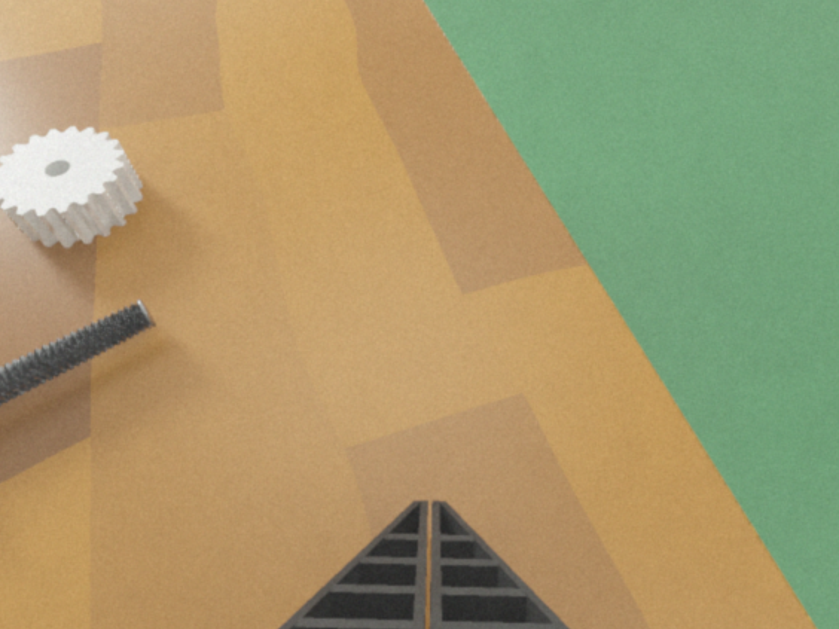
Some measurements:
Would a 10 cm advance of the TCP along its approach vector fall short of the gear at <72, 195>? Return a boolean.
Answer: false
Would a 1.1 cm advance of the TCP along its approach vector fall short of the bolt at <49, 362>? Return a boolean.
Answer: true
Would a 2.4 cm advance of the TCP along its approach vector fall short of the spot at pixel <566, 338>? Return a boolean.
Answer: true
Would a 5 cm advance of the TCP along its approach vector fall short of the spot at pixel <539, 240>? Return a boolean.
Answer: true
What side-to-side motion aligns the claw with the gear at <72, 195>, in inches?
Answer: left: 4.6 in
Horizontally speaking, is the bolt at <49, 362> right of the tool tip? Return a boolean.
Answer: false
